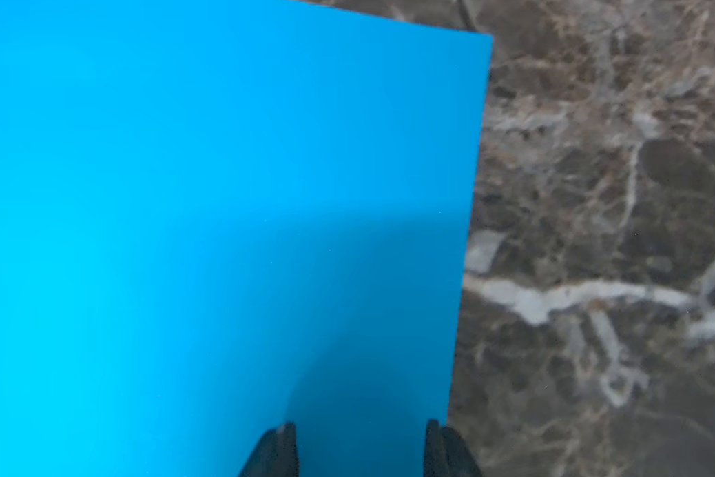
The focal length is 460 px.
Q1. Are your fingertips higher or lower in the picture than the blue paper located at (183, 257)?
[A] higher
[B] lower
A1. B

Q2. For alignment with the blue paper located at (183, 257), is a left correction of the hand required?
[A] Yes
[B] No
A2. A

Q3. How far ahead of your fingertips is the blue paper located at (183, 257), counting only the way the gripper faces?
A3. 2.1 centimeters

